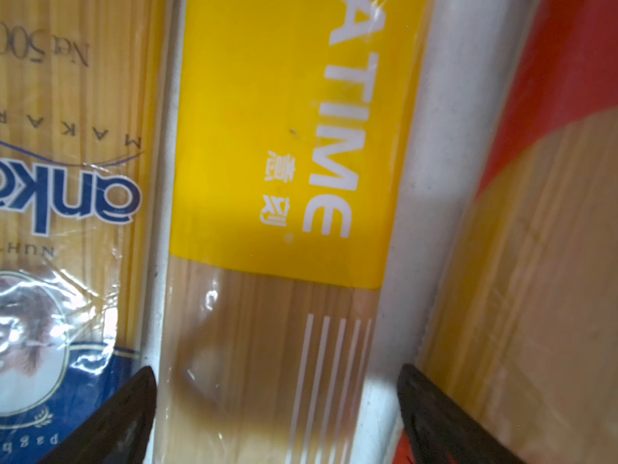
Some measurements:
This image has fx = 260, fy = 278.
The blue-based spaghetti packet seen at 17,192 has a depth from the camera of 77 millimeters.
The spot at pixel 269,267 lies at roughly 87 millimeters from the camera.
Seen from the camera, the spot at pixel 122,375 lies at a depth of 102 millimeters.
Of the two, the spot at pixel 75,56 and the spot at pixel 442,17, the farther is the spot at pixel 442,17.
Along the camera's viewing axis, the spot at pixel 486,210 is 97 millimeters out.
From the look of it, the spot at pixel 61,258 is 84 millimeters from the camera.
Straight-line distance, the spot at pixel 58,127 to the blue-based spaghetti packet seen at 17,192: 26 millimeters.
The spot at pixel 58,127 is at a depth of 77 millimeters.
